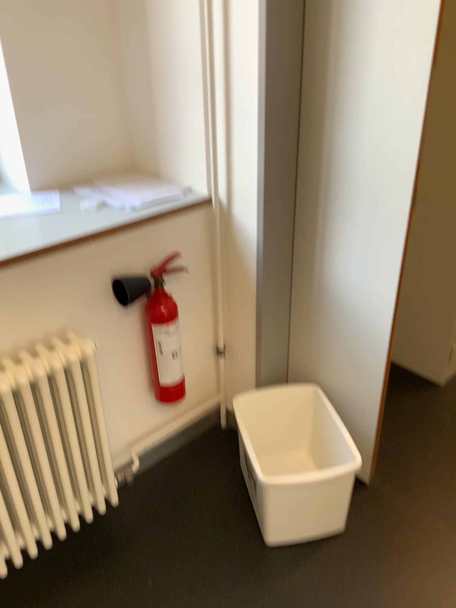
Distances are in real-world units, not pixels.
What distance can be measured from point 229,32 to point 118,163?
2.32 ft

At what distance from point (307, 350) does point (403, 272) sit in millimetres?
649

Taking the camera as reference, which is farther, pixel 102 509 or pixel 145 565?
pixel 102 509

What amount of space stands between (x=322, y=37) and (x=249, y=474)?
128 cm

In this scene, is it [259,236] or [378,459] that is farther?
[378,459]

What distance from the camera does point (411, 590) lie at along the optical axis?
157cm

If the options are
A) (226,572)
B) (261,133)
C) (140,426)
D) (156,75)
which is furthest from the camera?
(140,426)

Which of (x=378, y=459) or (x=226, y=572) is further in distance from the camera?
(x=378, y=459)

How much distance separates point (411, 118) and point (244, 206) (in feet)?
1.80

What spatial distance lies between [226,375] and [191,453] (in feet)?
1.08

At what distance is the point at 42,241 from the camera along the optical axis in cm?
144

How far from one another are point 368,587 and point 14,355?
3.97 feet

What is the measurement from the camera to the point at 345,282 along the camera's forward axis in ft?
5.50

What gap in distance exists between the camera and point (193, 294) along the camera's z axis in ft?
6.24

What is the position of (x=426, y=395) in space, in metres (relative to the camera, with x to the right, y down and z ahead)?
(0.86, 0.40, 2.34)

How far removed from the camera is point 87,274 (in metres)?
1.57

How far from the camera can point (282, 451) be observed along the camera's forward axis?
6.61 ft

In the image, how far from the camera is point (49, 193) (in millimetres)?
1820

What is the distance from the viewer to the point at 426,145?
6.72ft

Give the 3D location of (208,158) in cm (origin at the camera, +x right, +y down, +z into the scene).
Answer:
(-6, -47, 172)

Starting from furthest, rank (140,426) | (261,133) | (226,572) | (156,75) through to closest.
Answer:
(140,426) > (156,75) > (226,572) > (261,133)

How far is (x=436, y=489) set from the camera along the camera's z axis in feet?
6.19

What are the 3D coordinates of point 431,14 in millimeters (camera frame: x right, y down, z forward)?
(465, -662, 1228)
